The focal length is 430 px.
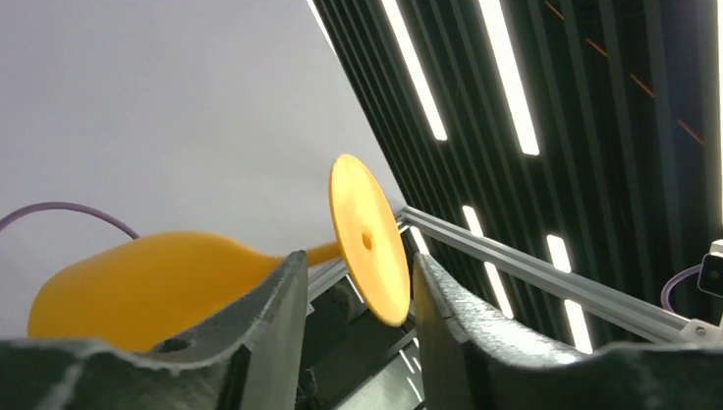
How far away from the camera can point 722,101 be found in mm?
1288

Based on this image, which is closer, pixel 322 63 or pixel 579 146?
pixel 322 63

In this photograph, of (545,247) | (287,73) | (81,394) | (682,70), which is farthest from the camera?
(545,247)

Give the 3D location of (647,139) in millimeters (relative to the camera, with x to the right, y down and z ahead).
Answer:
(1143, -263, 1663)

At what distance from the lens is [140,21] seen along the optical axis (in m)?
0.66

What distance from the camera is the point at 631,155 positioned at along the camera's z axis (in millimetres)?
1693

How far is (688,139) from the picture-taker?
1.52 m

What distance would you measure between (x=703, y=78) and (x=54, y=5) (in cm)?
175.1

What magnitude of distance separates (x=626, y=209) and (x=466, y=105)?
98.7cm

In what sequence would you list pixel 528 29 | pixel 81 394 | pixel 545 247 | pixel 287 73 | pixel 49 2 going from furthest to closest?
pixel 545 247 > pixel 528 29 > pixel 287 73 > pixel 49 2 > pixel 81 394

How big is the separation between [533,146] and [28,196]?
201.5 cm

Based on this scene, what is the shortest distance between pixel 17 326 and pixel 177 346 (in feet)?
2.63

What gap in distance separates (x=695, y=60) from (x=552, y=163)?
80.1cm

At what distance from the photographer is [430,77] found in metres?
2.54

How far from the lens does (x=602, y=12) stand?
1.48 metres

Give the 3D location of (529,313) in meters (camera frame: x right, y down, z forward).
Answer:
(1.216, 0.780, 3.028)

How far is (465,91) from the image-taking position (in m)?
2.37

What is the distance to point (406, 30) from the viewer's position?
2446 mm

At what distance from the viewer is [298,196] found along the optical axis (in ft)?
2.76

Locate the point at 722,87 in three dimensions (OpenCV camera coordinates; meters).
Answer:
(1.103, -0.361, 1.268)

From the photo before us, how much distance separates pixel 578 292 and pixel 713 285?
0.20 metres

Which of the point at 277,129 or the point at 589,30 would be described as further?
the point at 589,30

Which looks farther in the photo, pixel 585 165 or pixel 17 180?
pixel 585 165
